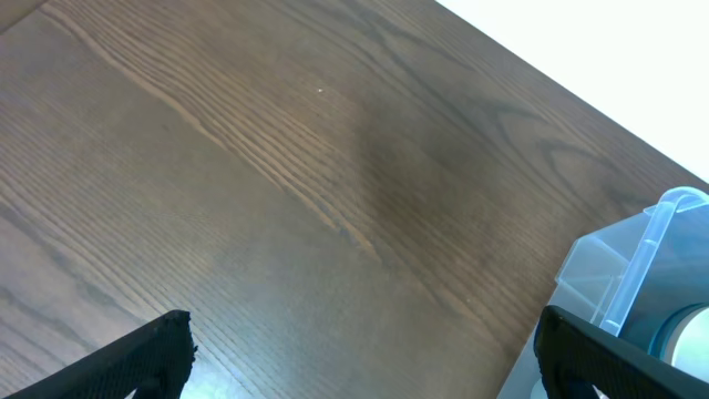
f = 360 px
### Is the container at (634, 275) leftward or rightward of the gripper?
Right

### How far ahead of the fingertips is the container, measured along the gripper's pointing direction?
0.162 meters

